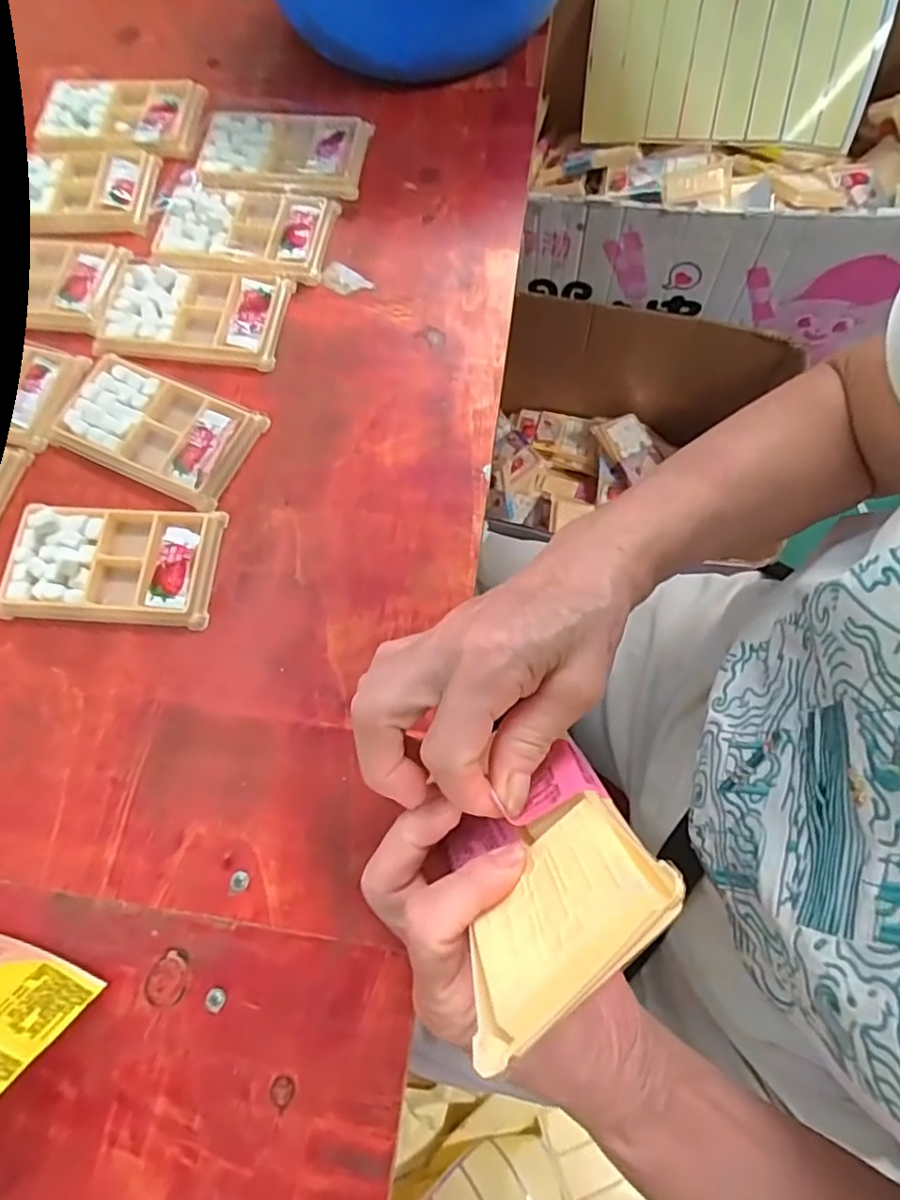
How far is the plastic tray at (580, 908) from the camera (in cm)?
21.3
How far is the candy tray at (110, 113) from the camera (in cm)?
53.0
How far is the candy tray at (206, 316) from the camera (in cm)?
45.9
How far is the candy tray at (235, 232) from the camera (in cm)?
48.1
